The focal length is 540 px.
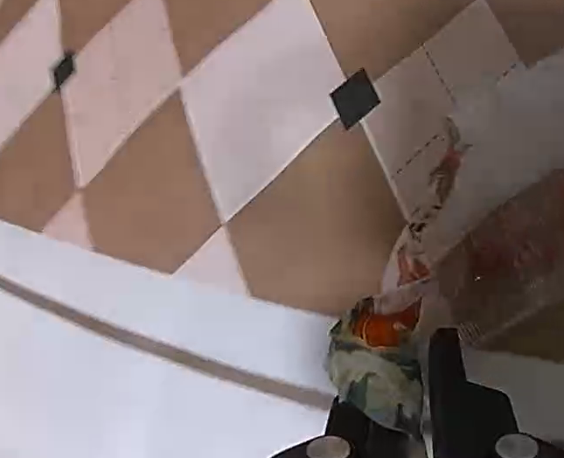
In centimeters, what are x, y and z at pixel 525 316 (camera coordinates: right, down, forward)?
(6.1, 2.3, 12.6)

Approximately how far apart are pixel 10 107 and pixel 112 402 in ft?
0.42

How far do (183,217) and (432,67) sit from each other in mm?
87

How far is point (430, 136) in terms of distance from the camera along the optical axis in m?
0.14

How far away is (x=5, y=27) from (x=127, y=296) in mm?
151

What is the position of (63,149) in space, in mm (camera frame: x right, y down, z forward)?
(-83, -28, 189)

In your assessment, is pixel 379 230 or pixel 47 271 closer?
pixel 379 230

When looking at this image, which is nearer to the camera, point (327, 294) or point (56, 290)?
point (327, 294)

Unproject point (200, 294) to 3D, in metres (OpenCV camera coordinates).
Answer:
(-0.025, 0.019, 0.158)

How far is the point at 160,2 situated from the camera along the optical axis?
0.612 feet

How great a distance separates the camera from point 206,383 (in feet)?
0.50

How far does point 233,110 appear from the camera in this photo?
0.17 meters

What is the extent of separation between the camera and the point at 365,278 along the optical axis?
0.14 meters

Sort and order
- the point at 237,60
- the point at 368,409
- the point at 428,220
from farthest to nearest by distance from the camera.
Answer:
1. the point at 237,60
2. the point at 428,220
3. the point at 368,409

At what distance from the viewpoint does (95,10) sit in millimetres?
199

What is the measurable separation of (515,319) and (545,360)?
0.044 ft

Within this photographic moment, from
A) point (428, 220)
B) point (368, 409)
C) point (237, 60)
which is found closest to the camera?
point (368, 409)

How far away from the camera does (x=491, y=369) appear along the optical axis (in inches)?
4.98

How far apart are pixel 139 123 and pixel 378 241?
0.300 feet

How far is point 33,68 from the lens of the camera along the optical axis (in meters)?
0.20

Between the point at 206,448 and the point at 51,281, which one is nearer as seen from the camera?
the point at 206,448

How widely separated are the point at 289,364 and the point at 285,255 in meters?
0.03

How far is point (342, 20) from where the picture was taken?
15.9 centimetres
